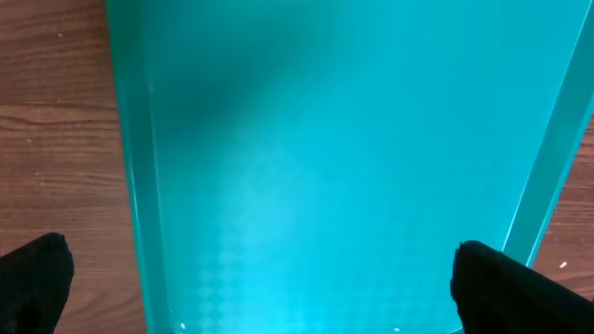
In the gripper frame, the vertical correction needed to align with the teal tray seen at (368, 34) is 0.8 centimetres up.
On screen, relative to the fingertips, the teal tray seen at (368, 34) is higher.
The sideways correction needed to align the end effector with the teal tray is 6.3 centimetres right.
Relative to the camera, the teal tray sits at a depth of 24.4 centimetres.
